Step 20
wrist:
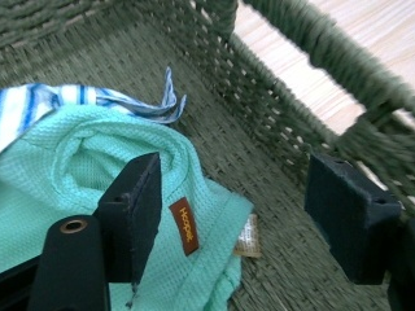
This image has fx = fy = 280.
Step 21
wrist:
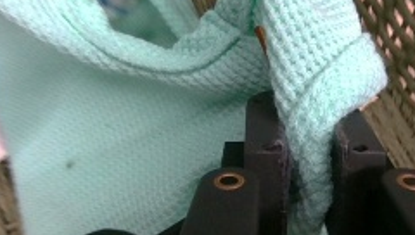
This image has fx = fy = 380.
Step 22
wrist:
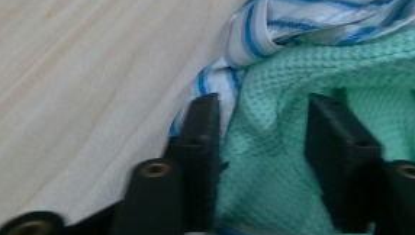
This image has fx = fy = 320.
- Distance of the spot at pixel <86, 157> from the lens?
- 5.1 inches
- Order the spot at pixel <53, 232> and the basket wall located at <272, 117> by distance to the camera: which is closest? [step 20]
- The spot at pixel <53, 232>
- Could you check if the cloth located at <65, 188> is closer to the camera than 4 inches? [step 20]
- No
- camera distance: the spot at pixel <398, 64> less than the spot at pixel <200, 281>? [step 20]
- No
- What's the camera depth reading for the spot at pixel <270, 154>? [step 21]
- 3.0 inches
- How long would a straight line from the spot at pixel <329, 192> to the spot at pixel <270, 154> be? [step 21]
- 0.7 inches
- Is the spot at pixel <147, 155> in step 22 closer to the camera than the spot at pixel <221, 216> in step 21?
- No
